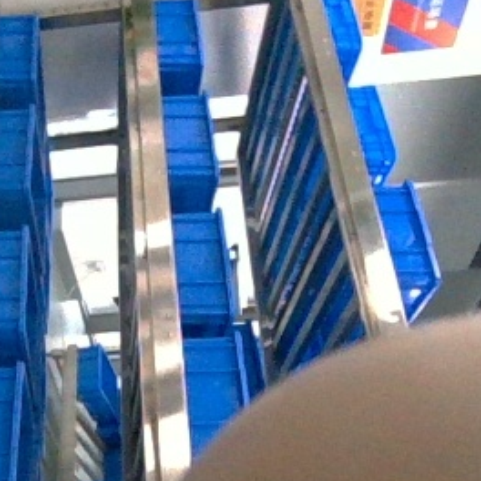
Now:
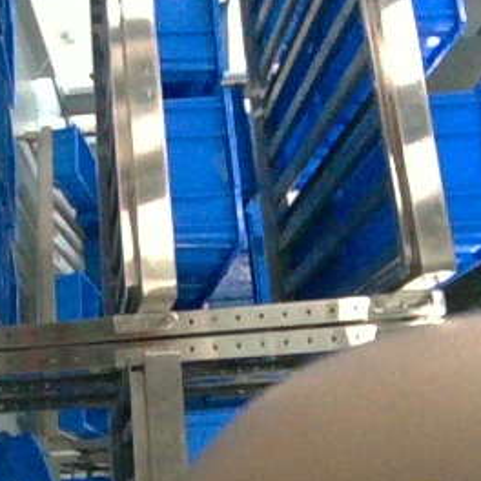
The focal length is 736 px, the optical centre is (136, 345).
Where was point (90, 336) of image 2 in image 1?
out of view
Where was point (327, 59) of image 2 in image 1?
[325, 302]
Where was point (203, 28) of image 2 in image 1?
[216, 279]
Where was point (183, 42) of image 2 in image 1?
[199, 292]
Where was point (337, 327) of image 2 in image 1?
out of view
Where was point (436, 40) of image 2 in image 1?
[417, 292]
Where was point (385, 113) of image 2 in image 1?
hidden
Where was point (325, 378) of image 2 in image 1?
on the gripper
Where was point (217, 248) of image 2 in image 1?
hidden
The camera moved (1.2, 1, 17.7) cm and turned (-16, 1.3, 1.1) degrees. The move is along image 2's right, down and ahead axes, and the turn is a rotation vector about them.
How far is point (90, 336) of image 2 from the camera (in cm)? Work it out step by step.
In image 1: out of view, so can't triangulate
Depth by eye ≈ 162.0 cm
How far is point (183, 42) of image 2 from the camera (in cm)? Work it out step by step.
In image 1: (199, 292)
Lens distortion: small
With the camera's turn undone = (199, 292) rotated by (16, -1.3, -1.1) degrees = (182, 75)
Shift in y = 75 - 42 = 33 px
Pixels from centre = 75 - 345 = -270 px
Depth = (focal length * move down - pixels from centre * move ahead) / shift = (736 * 1 - (-270) * 17.7) / 33 = (736 - (-4779)) / 33 = 5515 / 33 = 167.1 cm
